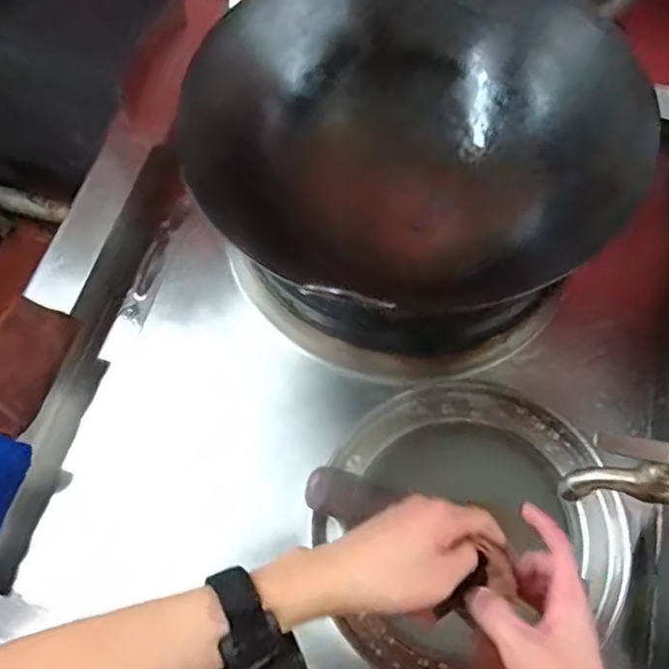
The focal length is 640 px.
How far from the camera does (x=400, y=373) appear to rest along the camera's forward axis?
747 millimetres

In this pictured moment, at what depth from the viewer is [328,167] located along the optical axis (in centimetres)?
79.8

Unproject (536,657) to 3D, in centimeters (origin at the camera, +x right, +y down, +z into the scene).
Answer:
(13.4, 21.4, 40.7)

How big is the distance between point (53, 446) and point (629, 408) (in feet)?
2.280

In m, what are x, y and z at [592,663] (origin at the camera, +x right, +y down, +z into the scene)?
(0.167, 0.213, 0.396)

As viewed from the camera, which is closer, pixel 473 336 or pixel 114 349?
pixel 473 336

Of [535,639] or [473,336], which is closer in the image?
[535,639]

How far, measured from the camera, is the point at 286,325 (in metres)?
0.778

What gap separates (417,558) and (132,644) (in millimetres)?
178

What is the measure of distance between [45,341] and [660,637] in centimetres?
71.6

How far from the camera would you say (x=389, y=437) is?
685 millimetres

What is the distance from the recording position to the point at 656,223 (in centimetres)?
92.3

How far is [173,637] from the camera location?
0.354m

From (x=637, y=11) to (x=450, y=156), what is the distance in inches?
14.05

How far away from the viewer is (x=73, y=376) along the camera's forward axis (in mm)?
801

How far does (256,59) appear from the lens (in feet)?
2.442

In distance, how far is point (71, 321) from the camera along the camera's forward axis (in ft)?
2.492

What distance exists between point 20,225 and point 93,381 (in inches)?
44.71

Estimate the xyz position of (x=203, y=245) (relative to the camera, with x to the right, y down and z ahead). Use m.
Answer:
(-0.166, -0.112, 0.828)

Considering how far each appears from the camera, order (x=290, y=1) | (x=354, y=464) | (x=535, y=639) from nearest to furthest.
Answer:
(x=535, y=639)
(x=354, y=464)
(x=290, y=1)

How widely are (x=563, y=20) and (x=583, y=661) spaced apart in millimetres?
654

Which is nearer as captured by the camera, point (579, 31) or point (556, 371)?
point (579, 31)

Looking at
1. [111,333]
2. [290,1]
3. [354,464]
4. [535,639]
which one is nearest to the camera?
[535,639]
